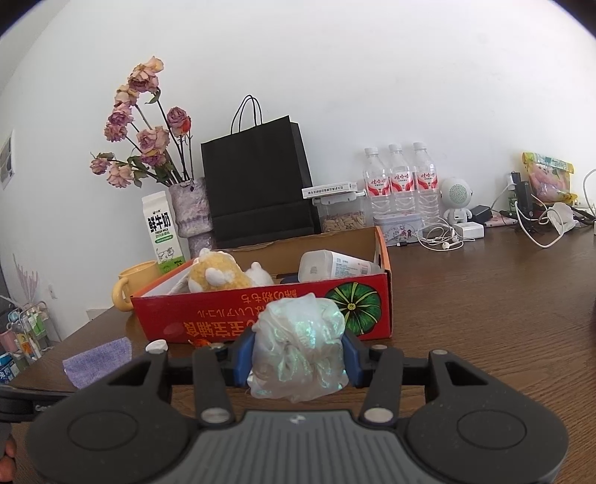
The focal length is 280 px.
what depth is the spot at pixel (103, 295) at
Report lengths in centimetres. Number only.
102.3
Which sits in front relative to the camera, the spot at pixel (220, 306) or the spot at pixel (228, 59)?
spot at pixel (220, 306)
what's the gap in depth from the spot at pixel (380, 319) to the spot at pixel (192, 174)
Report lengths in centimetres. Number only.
45.1
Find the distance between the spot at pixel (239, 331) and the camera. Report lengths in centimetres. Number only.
29.5
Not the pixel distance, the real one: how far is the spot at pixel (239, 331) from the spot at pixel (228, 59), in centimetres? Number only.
77.8
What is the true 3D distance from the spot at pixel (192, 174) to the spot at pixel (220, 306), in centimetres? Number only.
55.9
